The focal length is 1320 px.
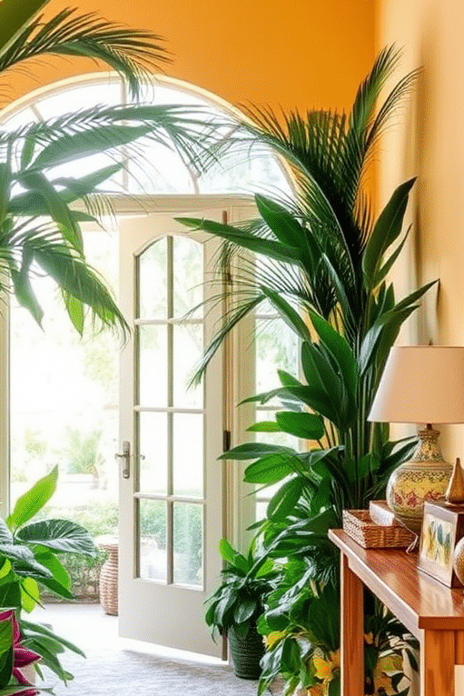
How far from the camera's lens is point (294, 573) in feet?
13.6

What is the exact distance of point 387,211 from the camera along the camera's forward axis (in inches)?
160

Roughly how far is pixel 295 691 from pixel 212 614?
3.43 ft

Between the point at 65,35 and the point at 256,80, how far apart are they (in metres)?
2.17

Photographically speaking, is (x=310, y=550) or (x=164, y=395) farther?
(x=164, y=395)

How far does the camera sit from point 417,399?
3326mm

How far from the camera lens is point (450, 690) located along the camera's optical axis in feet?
8.02

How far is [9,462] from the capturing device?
6.14 metres

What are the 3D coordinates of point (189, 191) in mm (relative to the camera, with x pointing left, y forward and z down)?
(191, 5896, -699)

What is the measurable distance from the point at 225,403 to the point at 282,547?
1740 millimetres

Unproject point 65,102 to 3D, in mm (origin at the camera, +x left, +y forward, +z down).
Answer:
(719, 5684, -1063)

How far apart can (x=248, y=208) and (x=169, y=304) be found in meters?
0.54

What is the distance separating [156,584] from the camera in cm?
584

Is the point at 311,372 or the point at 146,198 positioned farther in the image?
the point at 146,198

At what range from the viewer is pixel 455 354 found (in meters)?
3.36

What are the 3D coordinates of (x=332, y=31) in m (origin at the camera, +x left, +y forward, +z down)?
(-0.41, 5.36, -1.28)

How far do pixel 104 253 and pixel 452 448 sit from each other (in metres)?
4.71

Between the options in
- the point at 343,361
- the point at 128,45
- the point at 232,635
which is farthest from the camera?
the point at 232,635

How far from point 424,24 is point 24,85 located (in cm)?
181

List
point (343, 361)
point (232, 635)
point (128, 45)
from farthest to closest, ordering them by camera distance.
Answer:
point (232, 635), point (343, 361), point (128, 45)

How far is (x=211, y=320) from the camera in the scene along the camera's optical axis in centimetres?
566

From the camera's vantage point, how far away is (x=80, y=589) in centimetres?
743

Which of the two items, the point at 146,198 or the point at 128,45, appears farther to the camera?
the point at 146,198
